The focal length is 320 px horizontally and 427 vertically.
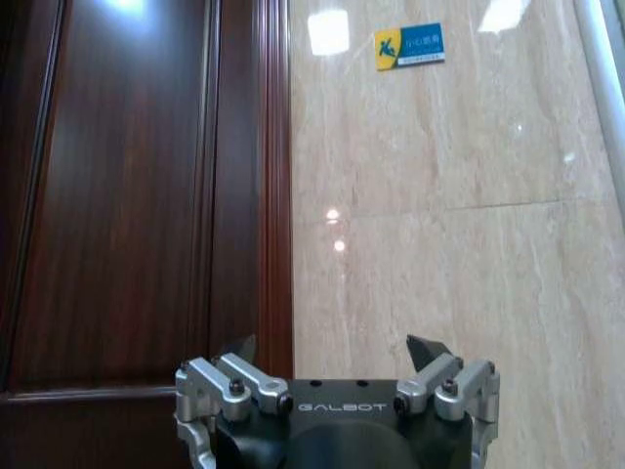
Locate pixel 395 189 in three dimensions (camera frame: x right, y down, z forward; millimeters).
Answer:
(135, -62, 532)

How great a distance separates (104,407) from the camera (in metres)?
0.609

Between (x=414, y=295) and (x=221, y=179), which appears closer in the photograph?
(x=414, y=295)

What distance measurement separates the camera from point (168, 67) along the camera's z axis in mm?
750

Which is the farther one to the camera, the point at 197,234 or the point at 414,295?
the point at 197,234

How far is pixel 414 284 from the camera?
1.623 feet

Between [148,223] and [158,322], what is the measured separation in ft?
0.537

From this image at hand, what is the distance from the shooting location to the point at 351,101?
1.910 feet

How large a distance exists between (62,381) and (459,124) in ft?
2.781

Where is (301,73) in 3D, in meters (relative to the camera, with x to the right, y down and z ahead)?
(-0.027, -0.234, 0.602)

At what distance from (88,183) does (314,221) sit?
1.823 ft

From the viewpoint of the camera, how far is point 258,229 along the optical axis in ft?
1.738

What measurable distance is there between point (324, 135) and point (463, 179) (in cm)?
24.3

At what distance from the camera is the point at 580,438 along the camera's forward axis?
16.70 inches

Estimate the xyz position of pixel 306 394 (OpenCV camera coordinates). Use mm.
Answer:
(-4, 50, 135)

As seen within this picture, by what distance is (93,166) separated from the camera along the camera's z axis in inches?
28.66

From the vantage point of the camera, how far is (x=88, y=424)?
607mm

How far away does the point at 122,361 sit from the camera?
0.626 metres

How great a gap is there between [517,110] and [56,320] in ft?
3.106

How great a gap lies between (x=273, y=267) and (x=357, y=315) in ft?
0.480
